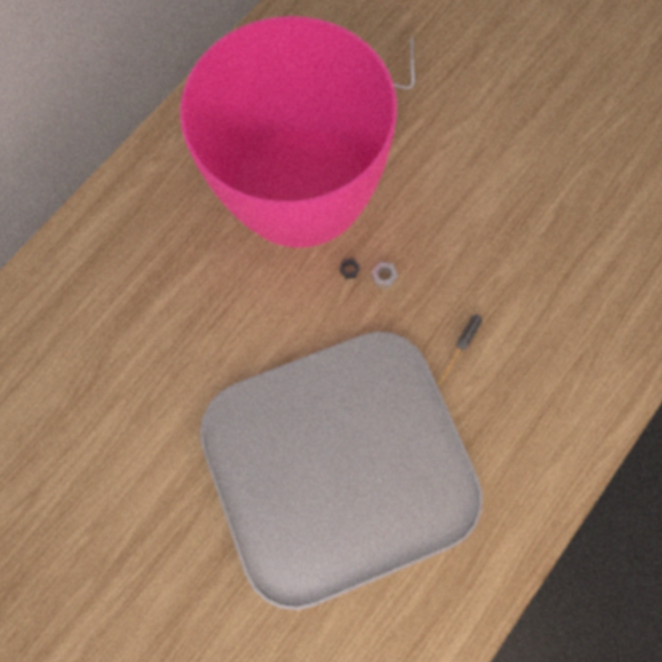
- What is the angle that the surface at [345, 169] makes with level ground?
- 0 deg
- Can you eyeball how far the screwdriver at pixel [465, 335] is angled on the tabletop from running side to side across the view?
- 58 deg
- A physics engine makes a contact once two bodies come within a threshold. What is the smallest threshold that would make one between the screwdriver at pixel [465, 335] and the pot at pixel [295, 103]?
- 21 cm
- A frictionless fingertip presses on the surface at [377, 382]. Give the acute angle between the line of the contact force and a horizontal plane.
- 90 deg
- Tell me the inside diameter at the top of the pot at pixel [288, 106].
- 25 cm
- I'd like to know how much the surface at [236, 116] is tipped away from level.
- 78 deg
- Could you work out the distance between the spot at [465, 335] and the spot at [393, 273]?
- 13 cm
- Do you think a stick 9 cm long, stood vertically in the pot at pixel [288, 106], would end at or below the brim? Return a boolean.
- true
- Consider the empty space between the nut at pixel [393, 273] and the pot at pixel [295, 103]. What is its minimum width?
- 7 cm
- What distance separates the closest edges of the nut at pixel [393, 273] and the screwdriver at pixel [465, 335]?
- 12 cm
